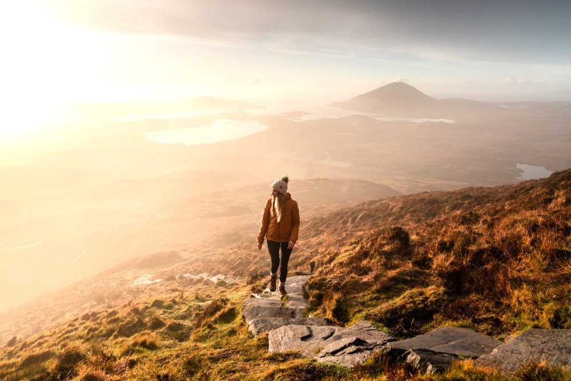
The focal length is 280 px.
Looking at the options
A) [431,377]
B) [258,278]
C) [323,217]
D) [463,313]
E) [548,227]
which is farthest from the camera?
[323,217]

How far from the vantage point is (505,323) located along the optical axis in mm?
4141

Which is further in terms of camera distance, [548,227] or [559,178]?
[559,178]

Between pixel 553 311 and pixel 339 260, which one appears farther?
pixel 339 260

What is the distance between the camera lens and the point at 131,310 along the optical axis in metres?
10.5

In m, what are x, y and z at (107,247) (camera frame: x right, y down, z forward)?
(-47.96, 15.40, 74.50)

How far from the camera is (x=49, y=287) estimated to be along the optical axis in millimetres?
59281

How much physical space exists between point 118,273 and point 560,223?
54.3 metres

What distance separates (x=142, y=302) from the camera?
38.5 ft

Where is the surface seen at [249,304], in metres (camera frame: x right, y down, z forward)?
(-0.97, 3.11, 7.53)

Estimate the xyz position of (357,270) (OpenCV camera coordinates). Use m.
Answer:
(2.11, 2.35, 8.12)

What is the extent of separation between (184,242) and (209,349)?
63728mm

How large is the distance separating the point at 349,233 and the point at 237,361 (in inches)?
860

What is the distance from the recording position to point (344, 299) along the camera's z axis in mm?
6328

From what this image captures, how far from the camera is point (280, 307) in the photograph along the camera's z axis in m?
6.94

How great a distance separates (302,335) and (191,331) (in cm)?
394

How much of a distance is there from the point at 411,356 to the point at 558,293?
2.58 m

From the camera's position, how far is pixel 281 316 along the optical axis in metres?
6.60

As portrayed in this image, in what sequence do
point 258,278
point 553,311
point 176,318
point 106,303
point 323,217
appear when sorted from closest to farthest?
point 553,311
point 176,318
point 258,278
point 106,303
point 323,217

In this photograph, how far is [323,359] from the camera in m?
3.97

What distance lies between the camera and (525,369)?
271 centimetres

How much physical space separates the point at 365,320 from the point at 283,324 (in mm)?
1749

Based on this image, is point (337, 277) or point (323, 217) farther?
point (323, 217)
